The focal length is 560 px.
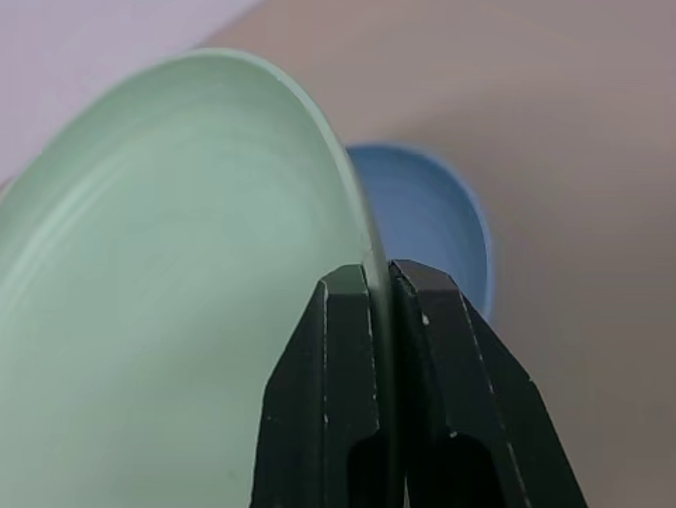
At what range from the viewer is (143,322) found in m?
0.162

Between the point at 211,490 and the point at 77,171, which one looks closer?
the point at 211,490

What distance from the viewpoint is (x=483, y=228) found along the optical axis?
210mm

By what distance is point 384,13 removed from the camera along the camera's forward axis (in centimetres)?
36.6

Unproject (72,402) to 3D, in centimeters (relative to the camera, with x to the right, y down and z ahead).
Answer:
(-8.4, 4.7, 17.0)

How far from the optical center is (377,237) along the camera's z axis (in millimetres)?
94

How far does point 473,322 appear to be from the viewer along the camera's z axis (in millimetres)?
77

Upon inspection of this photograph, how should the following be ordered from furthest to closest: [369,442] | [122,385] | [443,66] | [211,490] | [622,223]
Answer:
[443,66] > [622,223] > [122,385] > [211,490] > [369,442]

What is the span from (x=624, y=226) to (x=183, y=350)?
16.0cm

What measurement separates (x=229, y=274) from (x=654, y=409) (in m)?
0.132

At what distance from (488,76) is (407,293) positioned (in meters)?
0.237

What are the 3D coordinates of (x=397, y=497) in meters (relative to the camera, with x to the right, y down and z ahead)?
(0.008, 0.031, 0.073)

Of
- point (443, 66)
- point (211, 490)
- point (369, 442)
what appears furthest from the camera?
point (443, 66)

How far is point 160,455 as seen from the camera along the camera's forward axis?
137 millimetres

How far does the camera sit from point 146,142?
18.1cm

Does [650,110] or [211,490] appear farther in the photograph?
[650,110]

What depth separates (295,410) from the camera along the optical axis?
0.066 metres

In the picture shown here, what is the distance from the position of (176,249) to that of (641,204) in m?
0.166

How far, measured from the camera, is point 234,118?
152 millimetres

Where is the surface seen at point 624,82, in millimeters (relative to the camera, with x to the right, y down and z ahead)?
(124, -75, 241)

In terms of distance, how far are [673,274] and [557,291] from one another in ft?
0.119

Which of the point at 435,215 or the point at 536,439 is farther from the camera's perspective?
the point at 435,215
